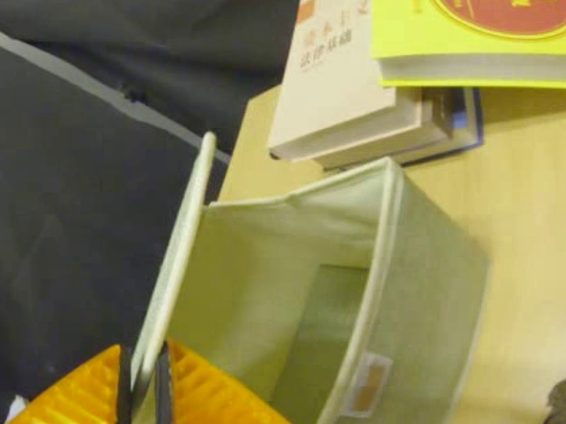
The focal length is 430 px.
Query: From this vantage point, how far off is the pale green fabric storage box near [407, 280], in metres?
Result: 0.235 metres
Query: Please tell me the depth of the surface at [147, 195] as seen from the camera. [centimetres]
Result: 96.9 centimetres
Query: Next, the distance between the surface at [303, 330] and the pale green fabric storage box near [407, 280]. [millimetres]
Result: 229 millimetres
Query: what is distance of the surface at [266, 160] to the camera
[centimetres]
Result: 73.5 centimetres
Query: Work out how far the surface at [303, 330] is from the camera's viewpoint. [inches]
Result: 17.3 inches
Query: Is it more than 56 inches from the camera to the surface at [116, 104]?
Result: No
